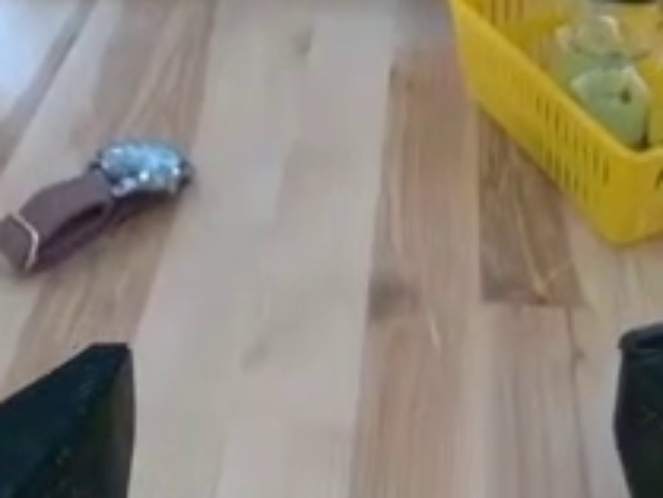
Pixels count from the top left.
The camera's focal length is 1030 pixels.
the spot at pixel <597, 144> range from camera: 39.4 cm
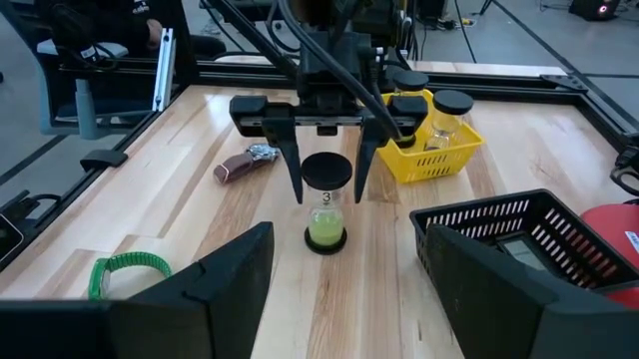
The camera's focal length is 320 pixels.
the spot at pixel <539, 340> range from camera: 5.9 cm
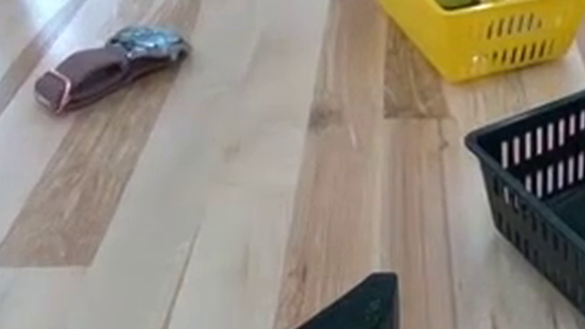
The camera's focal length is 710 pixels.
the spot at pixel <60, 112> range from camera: 45.5 cm
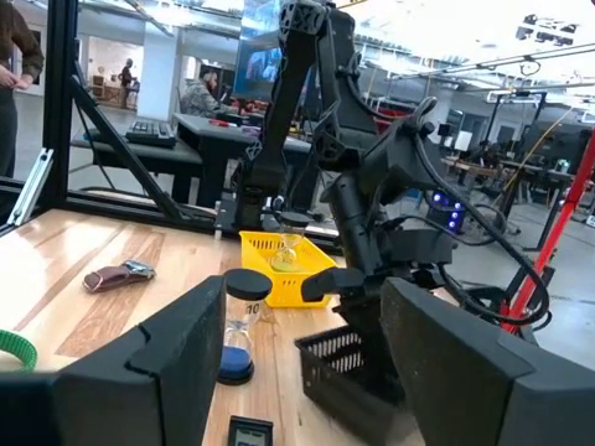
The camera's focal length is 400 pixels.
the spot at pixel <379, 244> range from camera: 41.5 cm
